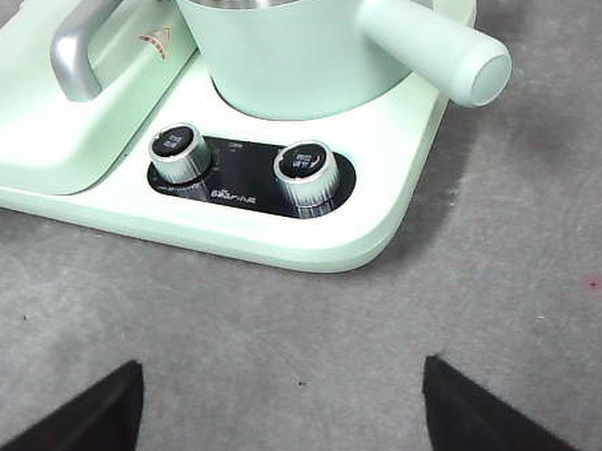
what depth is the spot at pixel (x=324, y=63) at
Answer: 338 mm
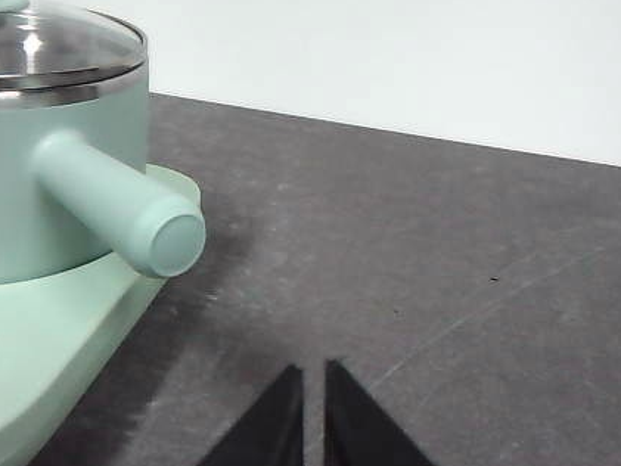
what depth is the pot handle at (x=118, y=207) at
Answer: 241 mm
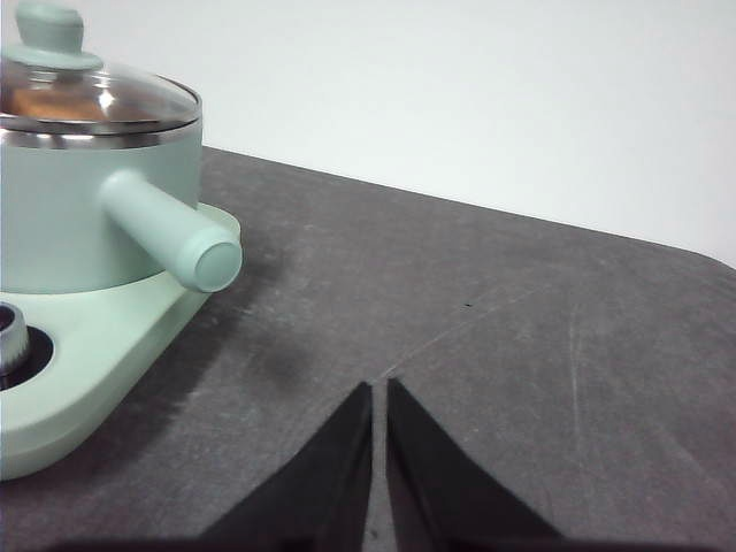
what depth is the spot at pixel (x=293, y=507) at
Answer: 72 mm
